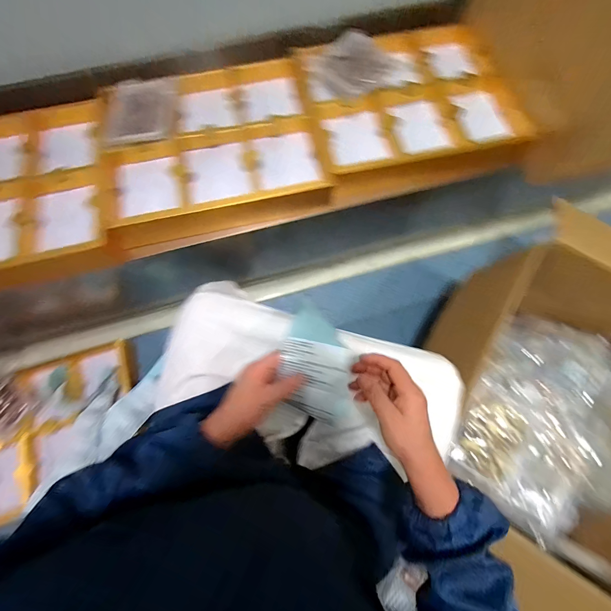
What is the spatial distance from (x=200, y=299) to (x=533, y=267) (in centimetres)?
67.0

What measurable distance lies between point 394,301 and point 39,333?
1.130 metres

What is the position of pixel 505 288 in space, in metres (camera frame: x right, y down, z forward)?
(0.422, -0.035, 0.606)

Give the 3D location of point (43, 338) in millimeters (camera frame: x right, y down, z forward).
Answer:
(-825, 105, 905)

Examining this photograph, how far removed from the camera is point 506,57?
0.644 meters

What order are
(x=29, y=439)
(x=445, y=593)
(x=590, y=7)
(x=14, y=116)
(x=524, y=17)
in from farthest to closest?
(x=29, y=439) > (x=14, y=116) > (x=524, y=17) > (x=590, y=7) > (x=445, y=593)

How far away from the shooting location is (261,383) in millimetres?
349

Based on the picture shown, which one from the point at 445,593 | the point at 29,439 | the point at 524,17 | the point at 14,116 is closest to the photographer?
the point at 445,593

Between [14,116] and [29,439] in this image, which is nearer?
[14,116]

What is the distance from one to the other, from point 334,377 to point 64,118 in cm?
96.2

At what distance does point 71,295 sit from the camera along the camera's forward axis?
0.822m

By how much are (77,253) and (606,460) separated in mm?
1156

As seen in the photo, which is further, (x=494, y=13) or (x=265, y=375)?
(x=494, y=13)

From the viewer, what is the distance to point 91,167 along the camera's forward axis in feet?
1.988

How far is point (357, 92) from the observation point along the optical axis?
2.105 feet

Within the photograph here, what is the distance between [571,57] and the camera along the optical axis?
57.4 cm

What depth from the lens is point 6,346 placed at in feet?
2.861

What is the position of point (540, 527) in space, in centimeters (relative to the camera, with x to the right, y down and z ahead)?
(43.5, 41.1, 53.1)

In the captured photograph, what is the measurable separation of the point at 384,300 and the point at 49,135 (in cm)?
100.2

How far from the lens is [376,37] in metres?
0.669

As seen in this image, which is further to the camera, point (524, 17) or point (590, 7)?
point (524, 17)

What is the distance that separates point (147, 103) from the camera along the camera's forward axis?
24.45 inches

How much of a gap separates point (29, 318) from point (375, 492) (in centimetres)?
99.1
